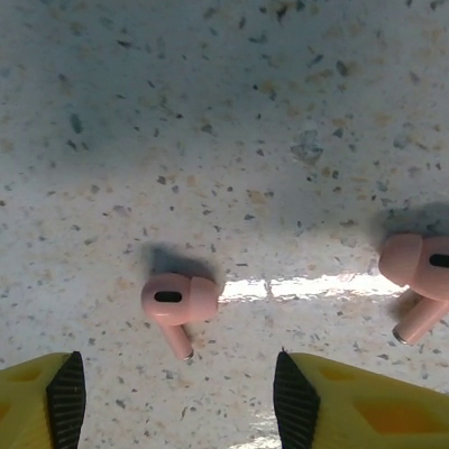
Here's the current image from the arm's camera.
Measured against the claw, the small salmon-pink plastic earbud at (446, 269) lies right.
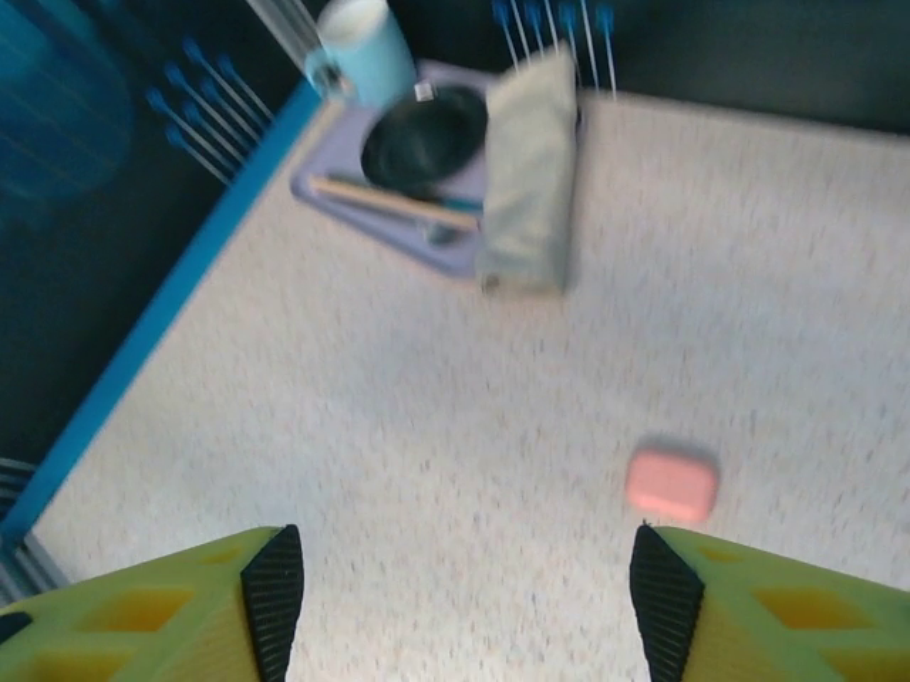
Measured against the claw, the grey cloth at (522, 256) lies right.
